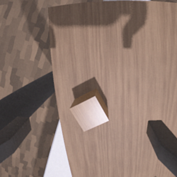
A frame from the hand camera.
Q: Quick one: the point at 16,173 or the cube near 90,110, which is farther out from the camera?
A: the point at 16,173
Q: More than 50cm between the camera and the point at 74,137? Reply YES or NO.
A: NO
Q: Camera-to-point at 95,83 range?
A: 20.8cm
Q: Which is the closer of the two, the point at 102,39 or the point at 16,70?
A: the point at 102,39
Q: Can you estimate how far the cube near 90,110 is from the point at 16,70?
A: 100.1cm
